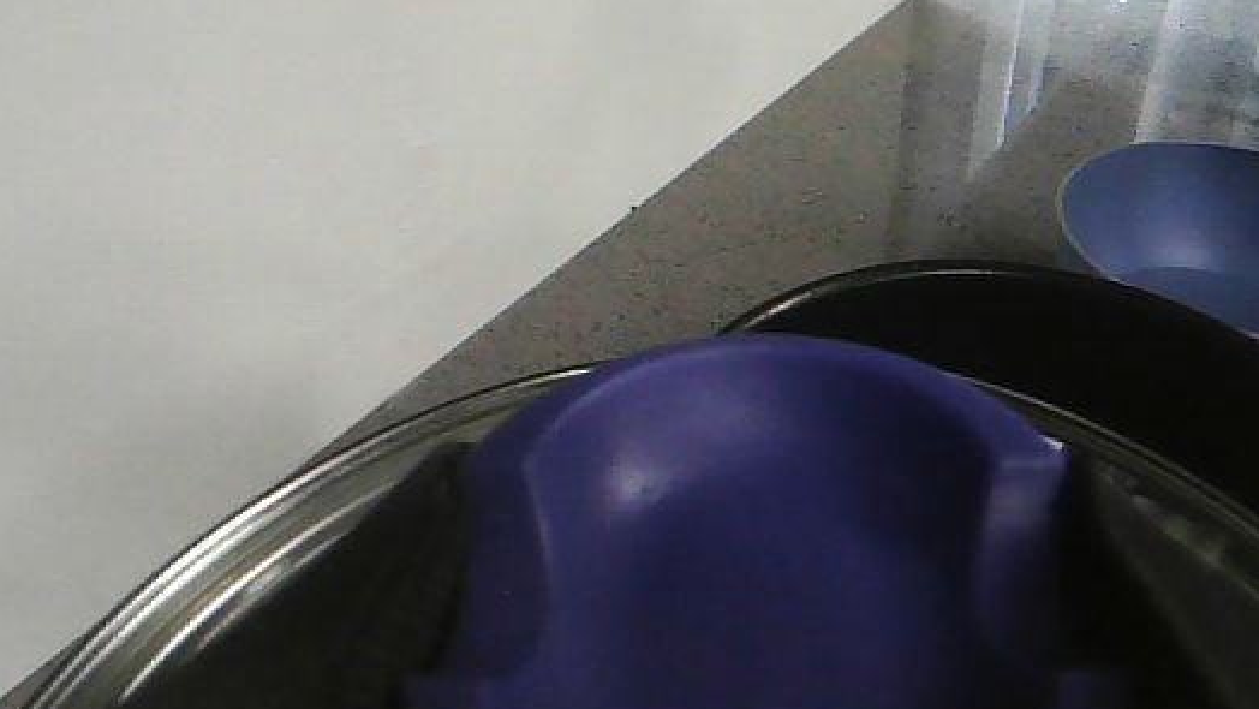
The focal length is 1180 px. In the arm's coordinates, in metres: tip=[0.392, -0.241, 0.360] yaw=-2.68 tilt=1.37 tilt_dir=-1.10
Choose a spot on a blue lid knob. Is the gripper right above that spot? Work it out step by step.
Blue lid knob: at (753, 592)
Spot straight below the gripper: (761, 533)
Gap right in the picture ≈ -0.001 m
Gap up in the picture ≈ -0.017 m
Picture right, in the arm's axes = (cos(yaw), sin(yaw)) = (cos(-2.68), sin(-2.68)) = (-0.895, -0.445)
Picture up, in the arm's axes = (-sin(yaw), cos(yaw)) = (0.445, -0.895)
Move = gap right · picture right + gap up · picture up = -0.001 · (-0.895, -0.445) + (-0.017) · (0.445, -0.895) = (-0.007, 0.016) m
Goal = tip + move = (0.392, -0.241) + (-0.007, 0.016) = (0.385, -0.225) m
Distance to move = √((-0.007)² + 0.016²) = 0.017 m
Lined up (within 0.02 m)? 0.017 < 0.02, so yes
